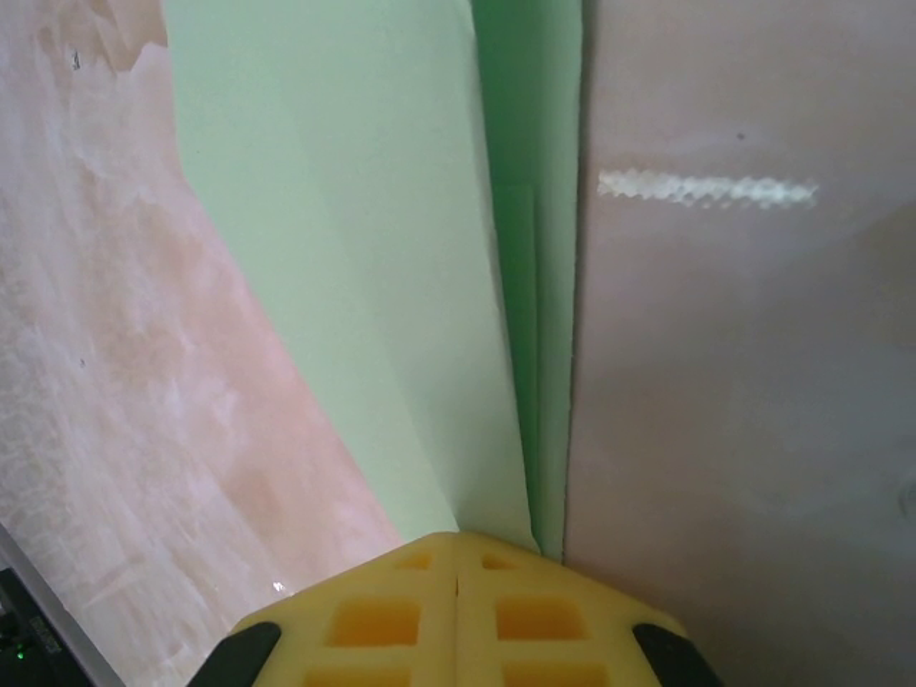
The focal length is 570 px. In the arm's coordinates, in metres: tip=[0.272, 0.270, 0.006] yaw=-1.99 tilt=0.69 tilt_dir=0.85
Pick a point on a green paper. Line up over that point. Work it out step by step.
Green paper: pixel (359, 258)
Spot straight below the gripper: (466, 559)
Error right in the picture ≈ -0.020 m
Error up in the picture ≈ 0.049 m
Picture right, in the arm's axes = (cos(yaw), sin(yaw)) = (cos(-1.99), sin(-1.99)) = (-0.407, -0.913)
Picture up, in the arm's axes = (-sin(yaw), cos(yaw)) = (0.913, -0.407)
Move = error right × picture right + error up × picture up = -0.020 × (-0.407, -0.913) + 0.049 × (0.913, -0.407) = (0.053, -0.002) m
New position = tip + move = (0.272, 0.270) + (0.053, -0.002) = (0.325, 0.268) m
Distance to move = √(0.053² + (-0.002)²) = 0.053 m
Lined up before moving (within 0.02 m)? 0.053 ≥ 0.02, so no
